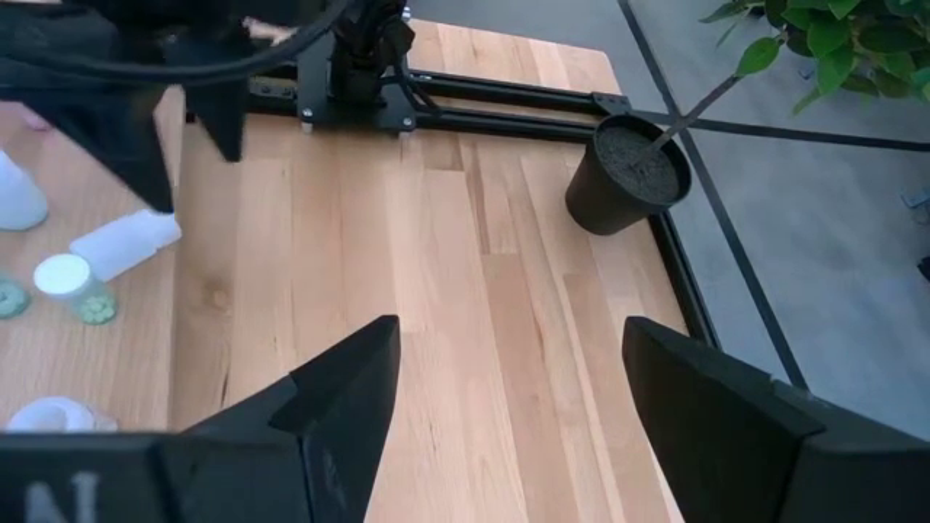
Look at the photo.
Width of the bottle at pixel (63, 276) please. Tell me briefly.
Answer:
Around 2.5 cm across.
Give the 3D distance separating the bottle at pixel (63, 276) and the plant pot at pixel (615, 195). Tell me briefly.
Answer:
I'd say 46.0 cm.
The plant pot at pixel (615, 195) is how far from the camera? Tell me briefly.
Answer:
Its depth is about 49.2 cm.
